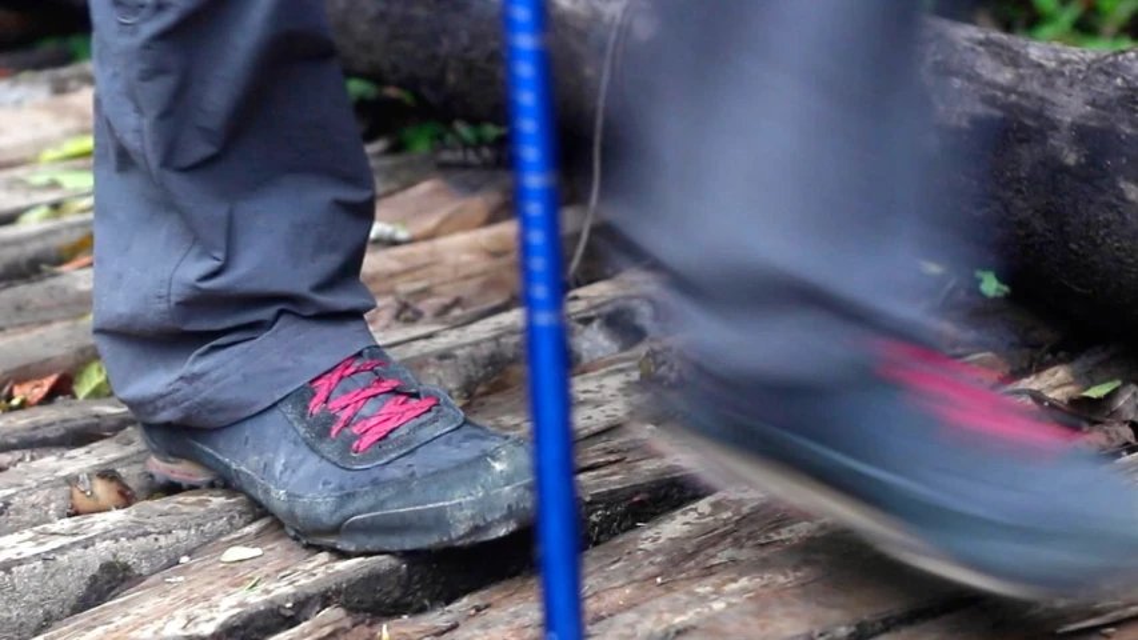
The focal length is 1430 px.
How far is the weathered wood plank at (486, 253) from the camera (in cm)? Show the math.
Edge pixels: (362, 279), (578, 230)
Real span ≈ 39.4 cm
Span in pixels = √((578 - 362)² + (279 - 230)²) = 221 px
Distance from the camera = focal length · real span / span in pixels = 1430 · 39.4 / 221 = 254.9 cm
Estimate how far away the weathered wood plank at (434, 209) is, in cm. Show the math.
Edge pixels: (375, 221), (510, 189)
Real span ≈ 27.8 cm
Span in pixels = √((510 - 375)² + (221 - 189)²) = 139 px
Distance from the camera = focal length · real span / span in pixels = 1430 · 27.8 / 139 = 286.0 cm
